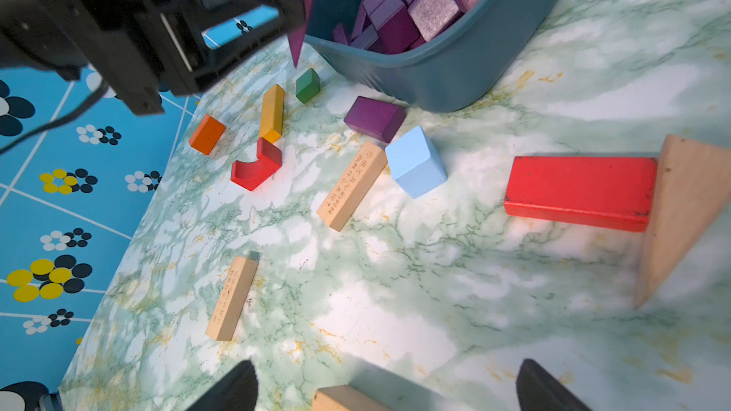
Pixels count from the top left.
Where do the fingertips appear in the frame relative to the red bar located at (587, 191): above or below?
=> below
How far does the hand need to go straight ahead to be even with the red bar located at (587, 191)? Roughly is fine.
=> 6 cm
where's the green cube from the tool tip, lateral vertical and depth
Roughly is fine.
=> 9 cm to the left, 8 cm up, 30 cm forward
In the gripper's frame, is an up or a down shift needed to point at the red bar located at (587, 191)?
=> up
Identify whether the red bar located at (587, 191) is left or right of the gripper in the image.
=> right
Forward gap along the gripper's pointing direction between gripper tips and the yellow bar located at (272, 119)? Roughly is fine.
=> 30 cm
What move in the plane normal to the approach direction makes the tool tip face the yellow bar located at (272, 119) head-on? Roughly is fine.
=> 14 cm to the left, 4 cm up
